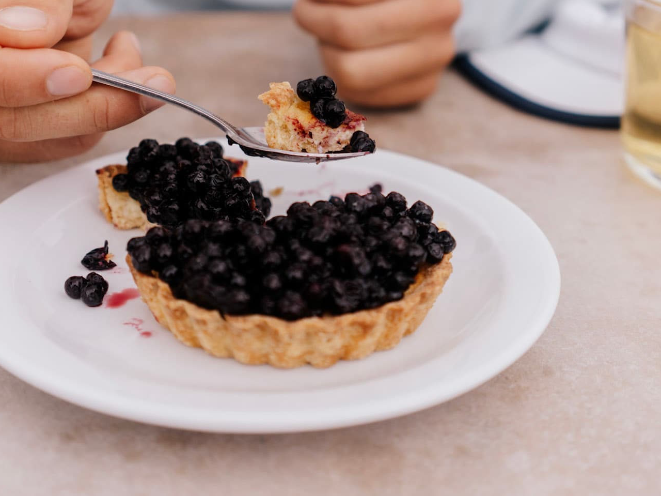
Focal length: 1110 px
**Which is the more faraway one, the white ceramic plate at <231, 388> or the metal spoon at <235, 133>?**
the metal spoon

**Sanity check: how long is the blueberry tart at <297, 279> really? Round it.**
9 centimeters

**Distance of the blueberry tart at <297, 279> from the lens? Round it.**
32 centimeters

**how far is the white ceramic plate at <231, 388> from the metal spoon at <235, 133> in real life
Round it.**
12 centimeters

